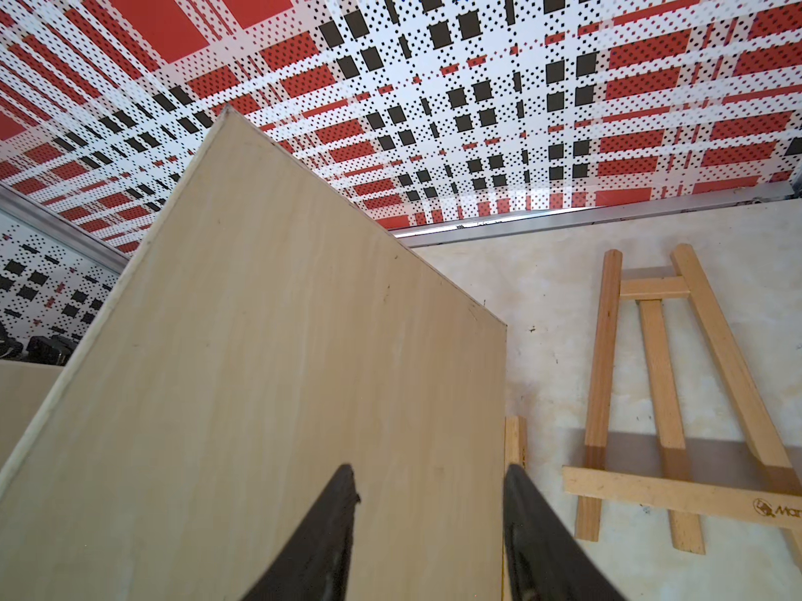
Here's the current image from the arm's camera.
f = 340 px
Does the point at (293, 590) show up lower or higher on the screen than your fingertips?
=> lower
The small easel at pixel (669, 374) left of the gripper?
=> nope
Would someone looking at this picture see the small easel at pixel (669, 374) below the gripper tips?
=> nope
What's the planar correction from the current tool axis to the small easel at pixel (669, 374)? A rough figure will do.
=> 24 cm right, then 12 cm down
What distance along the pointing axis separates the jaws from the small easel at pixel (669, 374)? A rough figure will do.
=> roughly 20 cm
